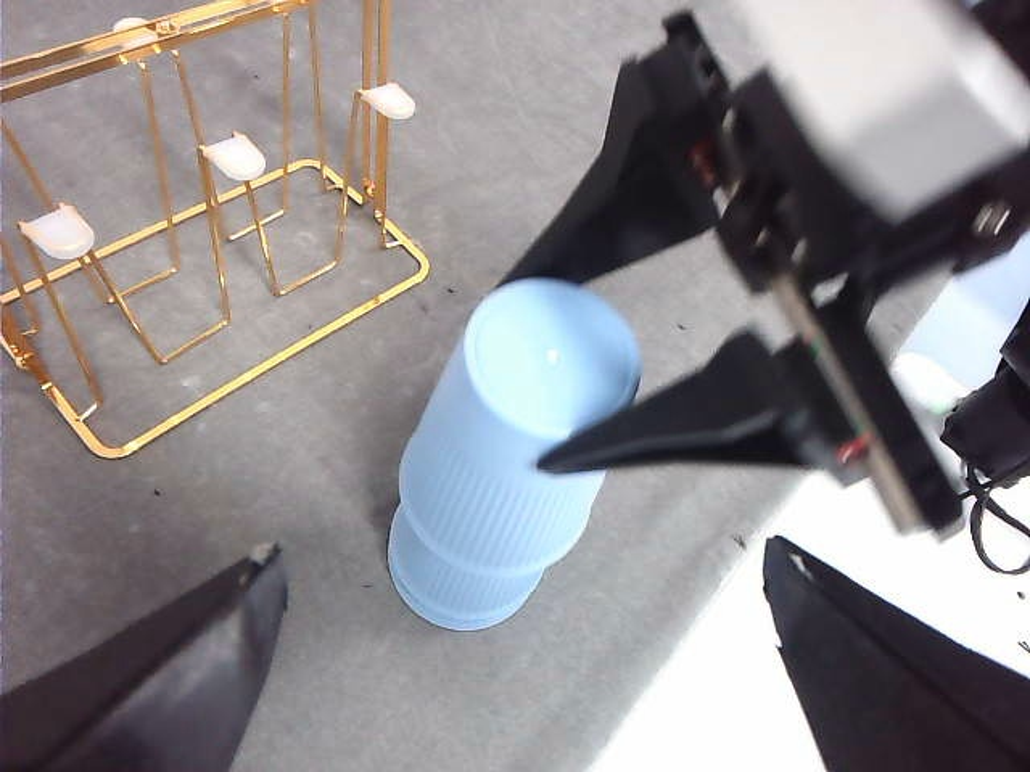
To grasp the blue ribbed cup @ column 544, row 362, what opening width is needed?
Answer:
2.7 in
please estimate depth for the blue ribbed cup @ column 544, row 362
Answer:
9.0 in
